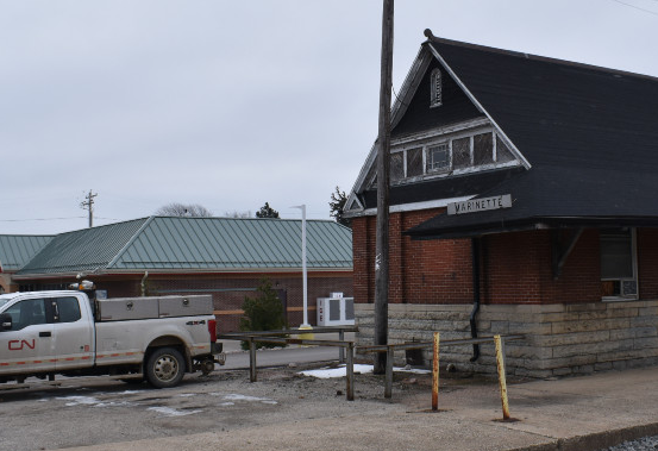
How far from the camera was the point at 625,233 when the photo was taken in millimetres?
17002

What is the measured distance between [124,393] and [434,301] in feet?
21.6

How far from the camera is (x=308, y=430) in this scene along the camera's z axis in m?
10.8

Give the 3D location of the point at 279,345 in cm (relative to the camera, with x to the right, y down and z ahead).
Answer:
(-171, 418, 3028)

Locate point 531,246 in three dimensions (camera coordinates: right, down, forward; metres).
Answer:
(3.74, 0.40, 15.70)

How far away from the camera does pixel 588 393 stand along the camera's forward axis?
13.4 metres

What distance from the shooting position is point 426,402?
1319 centimetres

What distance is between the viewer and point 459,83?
709 inches

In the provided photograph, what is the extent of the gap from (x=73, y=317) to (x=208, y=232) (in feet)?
85.8

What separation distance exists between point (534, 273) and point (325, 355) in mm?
11564

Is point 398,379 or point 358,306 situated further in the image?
point 358,306

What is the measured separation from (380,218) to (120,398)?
5.66 meters

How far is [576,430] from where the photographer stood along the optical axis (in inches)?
405

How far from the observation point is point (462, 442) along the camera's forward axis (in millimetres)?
9774

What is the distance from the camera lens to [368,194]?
20655 millimetres

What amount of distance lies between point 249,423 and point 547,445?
4.30 m

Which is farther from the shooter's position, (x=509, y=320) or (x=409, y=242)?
(x=409, y=242)

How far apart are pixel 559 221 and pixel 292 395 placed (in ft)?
17.8

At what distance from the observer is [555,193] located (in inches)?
604

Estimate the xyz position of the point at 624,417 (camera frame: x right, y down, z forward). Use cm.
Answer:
(389, 253, 1111)

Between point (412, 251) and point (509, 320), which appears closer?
point (509, 320)
